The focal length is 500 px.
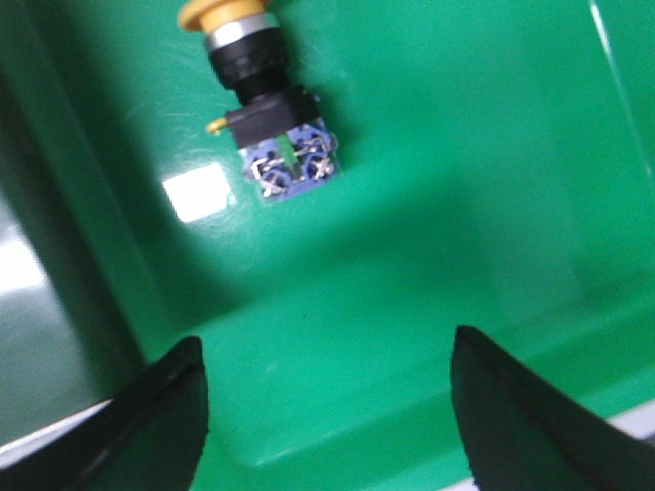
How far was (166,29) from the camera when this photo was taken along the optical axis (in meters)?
0.205

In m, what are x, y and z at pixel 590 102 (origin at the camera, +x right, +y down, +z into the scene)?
(0.114, -0.056, 0.218)

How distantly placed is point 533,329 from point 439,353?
0.044 meters

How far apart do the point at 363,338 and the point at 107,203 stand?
0.401ft

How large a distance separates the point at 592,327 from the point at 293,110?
16.6 cm

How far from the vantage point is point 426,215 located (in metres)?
0.219

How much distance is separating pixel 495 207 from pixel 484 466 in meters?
0.143

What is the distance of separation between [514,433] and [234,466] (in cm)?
17.5

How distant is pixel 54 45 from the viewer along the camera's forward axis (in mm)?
194

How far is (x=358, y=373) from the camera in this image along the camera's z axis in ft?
0.745

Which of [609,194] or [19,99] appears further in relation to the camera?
[609,194]

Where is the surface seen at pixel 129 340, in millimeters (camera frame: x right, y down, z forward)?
(-62, 34, 161)

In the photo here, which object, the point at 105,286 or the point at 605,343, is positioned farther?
the point at 605,343

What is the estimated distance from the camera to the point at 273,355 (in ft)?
0.734

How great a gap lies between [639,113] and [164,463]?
228 millimetres

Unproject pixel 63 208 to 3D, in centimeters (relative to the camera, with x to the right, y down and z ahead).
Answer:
(-7.9, -0.8, 15.4)

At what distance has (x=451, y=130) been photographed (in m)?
0.215

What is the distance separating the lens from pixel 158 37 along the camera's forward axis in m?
0.205

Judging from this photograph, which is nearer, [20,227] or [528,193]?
[20,227]

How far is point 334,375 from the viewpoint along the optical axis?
0.227 m

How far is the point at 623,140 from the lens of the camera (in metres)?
0.221
